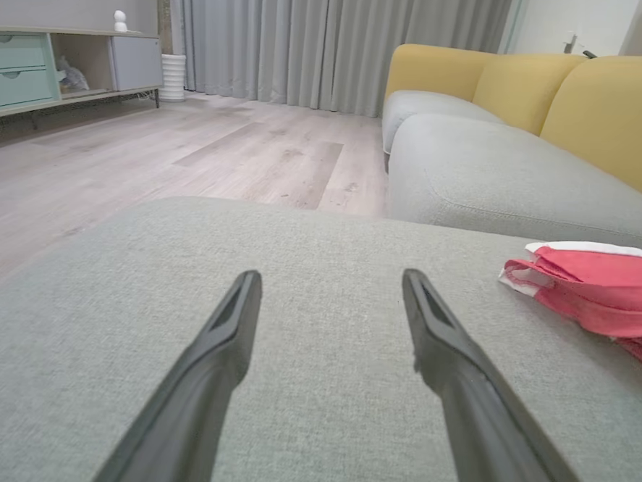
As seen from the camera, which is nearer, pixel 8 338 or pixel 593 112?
pixel 8 338

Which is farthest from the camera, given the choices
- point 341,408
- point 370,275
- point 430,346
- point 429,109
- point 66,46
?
point 66,46

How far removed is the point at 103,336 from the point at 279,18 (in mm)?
3697

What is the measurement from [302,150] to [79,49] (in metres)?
1.482

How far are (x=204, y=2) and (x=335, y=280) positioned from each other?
3.870 meters

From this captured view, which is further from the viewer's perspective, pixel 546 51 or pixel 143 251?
pixel 546 51

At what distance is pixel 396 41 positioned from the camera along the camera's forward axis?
3.230 m

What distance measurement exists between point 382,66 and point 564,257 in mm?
3490

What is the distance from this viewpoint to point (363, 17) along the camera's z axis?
3185 millimetres

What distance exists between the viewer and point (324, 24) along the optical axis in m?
3.243

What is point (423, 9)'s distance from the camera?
121.99 inches

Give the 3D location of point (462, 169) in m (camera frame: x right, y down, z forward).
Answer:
(0.301, -0.150, 0.748)

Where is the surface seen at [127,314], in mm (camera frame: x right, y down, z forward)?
(-134, 51, 245)

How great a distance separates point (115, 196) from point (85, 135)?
885 mm

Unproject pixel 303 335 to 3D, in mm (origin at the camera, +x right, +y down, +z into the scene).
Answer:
(-11, 63, 235)

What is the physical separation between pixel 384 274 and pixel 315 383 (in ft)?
0.430

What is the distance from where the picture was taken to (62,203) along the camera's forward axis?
119.5 cm

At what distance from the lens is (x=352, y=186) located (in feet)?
5.377

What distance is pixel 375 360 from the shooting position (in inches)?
8.64

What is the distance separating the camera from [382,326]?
24.7 cm

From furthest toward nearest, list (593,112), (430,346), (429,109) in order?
(429,109)
(593,112)
(430,346)

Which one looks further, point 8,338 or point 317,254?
point 317,254

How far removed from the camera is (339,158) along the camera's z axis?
204.5 cm
